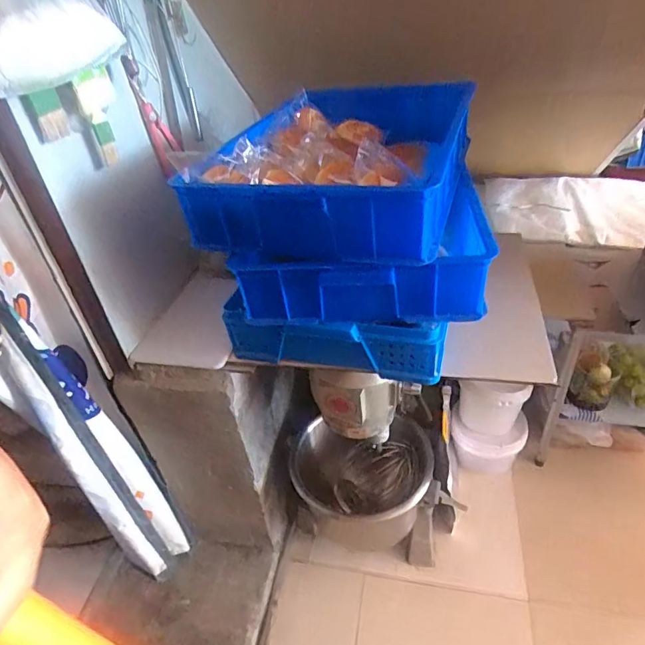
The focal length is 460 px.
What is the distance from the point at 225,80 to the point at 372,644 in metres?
1.557

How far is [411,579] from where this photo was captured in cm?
126.4

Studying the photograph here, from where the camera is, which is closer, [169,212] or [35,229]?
[35,229]

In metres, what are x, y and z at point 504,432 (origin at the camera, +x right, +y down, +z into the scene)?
(0.553, 0.335, 1.401)

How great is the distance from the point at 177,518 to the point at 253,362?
600 millimetres

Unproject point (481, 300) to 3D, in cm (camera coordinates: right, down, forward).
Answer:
(24.2, -3.4, 70.3)

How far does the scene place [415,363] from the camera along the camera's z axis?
0.760 metres

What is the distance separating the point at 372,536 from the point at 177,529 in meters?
0.513

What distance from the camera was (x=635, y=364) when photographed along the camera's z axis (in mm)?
1329

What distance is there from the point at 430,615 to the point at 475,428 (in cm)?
52.0

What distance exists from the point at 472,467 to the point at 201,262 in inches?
40.39

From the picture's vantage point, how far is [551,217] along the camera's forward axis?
1.619 m

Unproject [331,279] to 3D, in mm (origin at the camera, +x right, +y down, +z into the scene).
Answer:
(14, -65, 699)

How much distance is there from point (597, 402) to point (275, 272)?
1.070m

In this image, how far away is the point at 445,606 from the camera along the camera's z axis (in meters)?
1.205

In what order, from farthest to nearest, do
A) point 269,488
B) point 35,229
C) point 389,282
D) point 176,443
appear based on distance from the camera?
point 269,488, point 176,443, point 35,229, point 389,282

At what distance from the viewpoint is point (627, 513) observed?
1.379 metres

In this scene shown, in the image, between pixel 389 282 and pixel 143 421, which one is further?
pixel 143 421

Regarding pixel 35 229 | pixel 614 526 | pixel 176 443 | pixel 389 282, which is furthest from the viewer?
pixel 614 526

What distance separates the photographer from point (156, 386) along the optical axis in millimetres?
946

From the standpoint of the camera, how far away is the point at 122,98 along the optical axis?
98.1 centimetres

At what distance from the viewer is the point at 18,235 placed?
2.610 feet

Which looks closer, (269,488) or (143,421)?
(143,421)
